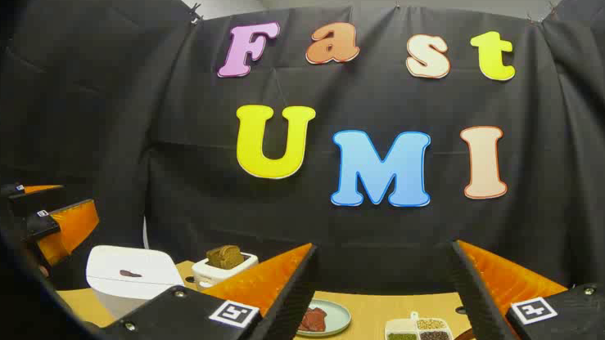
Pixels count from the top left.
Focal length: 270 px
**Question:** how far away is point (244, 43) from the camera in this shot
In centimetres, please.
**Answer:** Estimated at 112.1 cm.

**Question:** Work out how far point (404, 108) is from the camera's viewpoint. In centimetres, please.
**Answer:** Approximately 90.9 cm.

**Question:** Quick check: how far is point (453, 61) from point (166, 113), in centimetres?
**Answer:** My estimate is 134.6 cm.

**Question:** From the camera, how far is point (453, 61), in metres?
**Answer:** Looks like 0.866 m.

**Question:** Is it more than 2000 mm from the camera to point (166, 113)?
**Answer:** no

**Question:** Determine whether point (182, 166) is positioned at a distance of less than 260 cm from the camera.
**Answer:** yes

